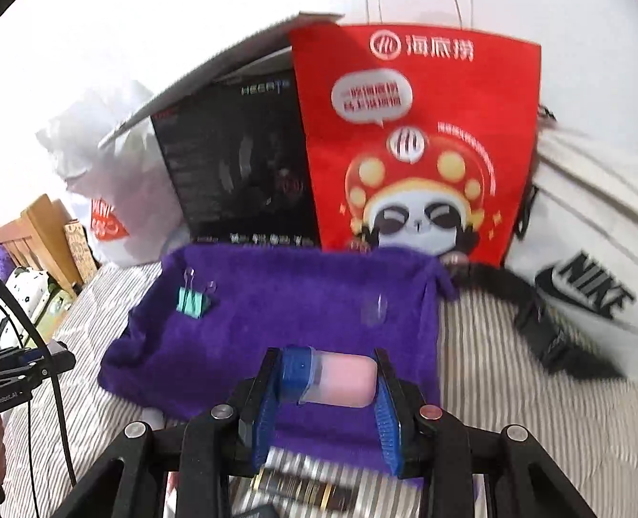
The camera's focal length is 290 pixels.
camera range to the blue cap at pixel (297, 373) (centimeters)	9
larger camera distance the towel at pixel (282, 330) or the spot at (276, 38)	towel at pixel (282, 330)
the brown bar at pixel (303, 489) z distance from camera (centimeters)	17
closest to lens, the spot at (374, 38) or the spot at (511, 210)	spot at (374, 38)
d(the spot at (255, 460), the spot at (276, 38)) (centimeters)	29
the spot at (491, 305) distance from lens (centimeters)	29
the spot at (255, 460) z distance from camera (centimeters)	6
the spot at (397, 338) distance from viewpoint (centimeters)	27
